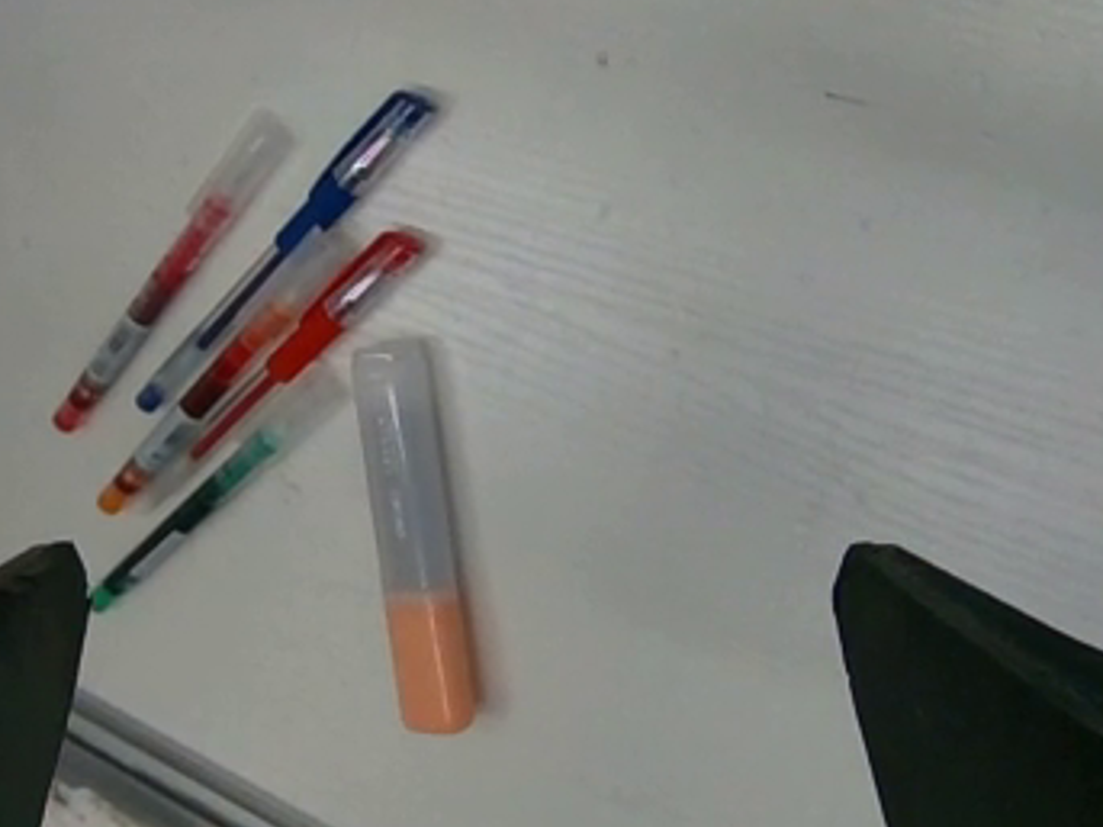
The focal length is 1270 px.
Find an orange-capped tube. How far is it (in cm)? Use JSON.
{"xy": [397, 371], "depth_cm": 36.8}
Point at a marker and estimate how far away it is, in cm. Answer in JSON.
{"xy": [258, 146], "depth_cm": 37.7}
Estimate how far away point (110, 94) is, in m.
0.40
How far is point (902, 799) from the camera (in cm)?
12.8
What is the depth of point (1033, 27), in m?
0.28
